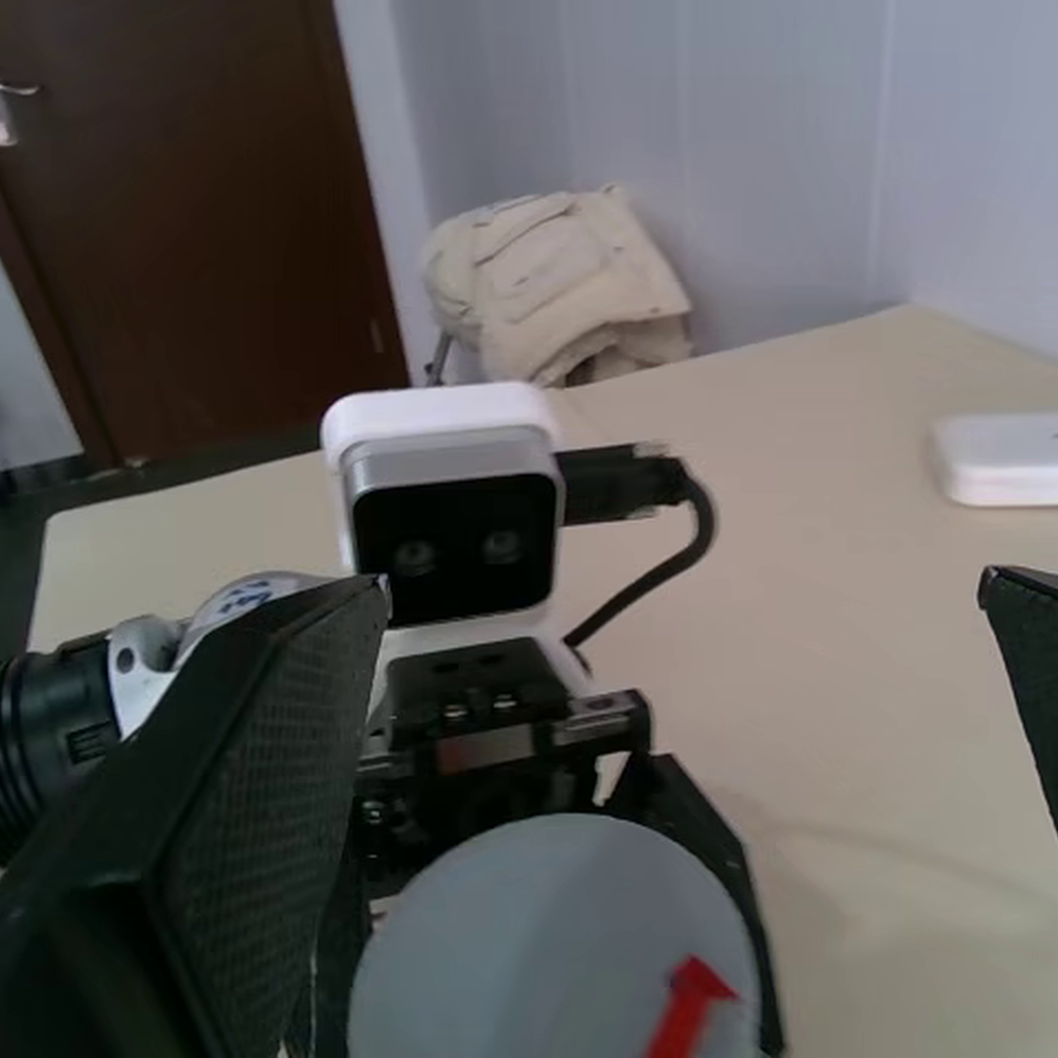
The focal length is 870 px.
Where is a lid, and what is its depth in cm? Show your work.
Location: (558, 944)
Endpoints: (371, 936), (748, 936)
Size in the image = 748 - 371 = 377 px
True size ≈ 4.8 cm
Distance = focal length · true size / size in the image = 870 · 4.8 / 377 = 11.1 cm
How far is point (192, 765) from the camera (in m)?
0.06
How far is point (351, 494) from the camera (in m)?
0.16
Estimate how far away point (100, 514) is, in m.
0.63
